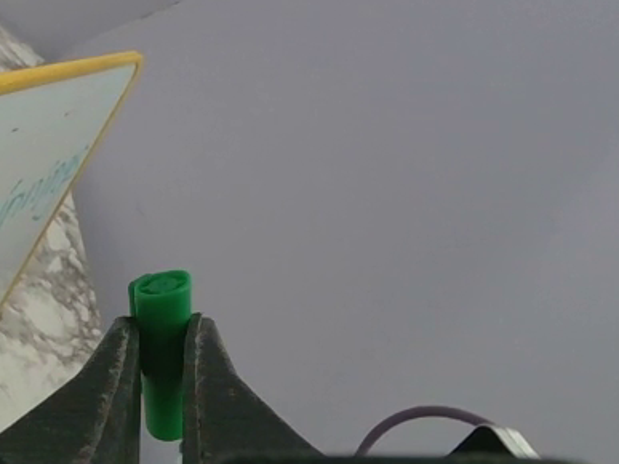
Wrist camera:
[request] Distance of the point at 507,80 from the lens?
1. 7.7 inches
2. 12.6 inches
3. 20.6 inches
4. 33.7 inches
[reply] 4. 33.7 inches
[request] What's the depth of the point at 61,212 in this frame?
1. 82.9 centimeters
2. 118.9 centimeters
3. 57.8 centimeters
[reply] 1. 82.9 centimeters
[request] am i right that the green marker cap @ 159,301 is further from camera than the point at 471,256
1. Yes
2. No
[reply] 2. No
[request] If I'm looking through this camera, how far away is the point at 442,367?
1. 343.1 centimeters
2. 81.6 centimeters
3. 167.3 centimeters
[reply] 2. 81.6 centimeters
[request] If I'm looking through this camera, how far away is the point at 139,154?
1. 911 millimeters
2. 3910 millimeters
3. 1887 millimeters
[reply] 1. 911 millimeters
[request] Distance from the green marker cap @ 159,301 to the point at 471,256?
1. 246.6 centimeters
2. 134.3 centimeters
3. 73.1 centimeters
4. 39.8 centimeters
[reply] 3. 73.1 centimeters
